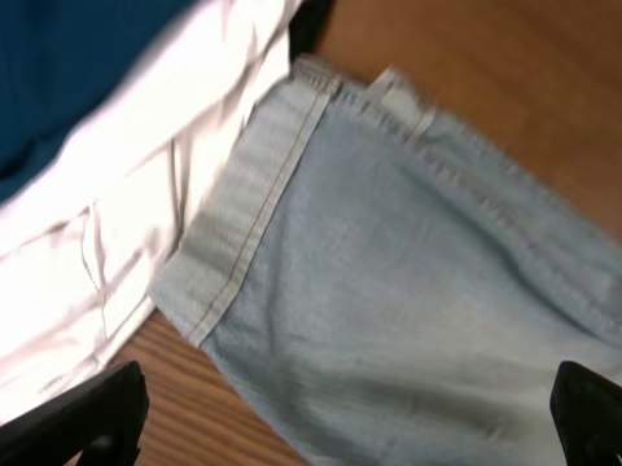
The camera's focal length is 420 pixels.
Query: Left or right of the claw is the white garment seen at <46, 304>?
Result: left
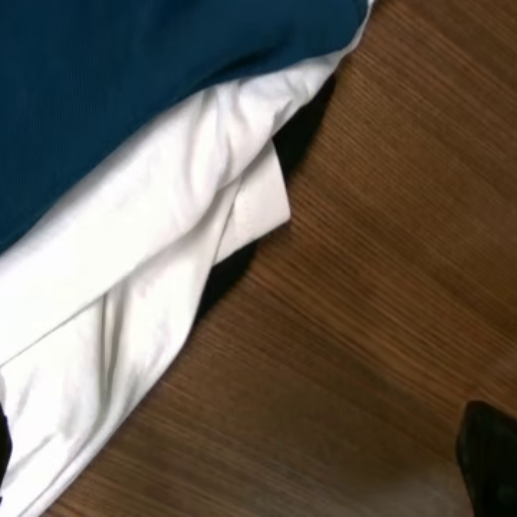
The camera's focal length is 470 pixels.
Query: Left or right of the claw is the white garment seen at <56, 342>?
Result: left
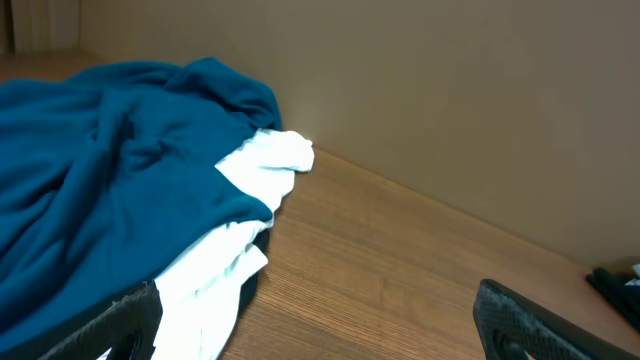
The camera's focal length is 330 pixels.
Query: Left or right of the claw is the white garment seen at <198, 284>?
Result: left
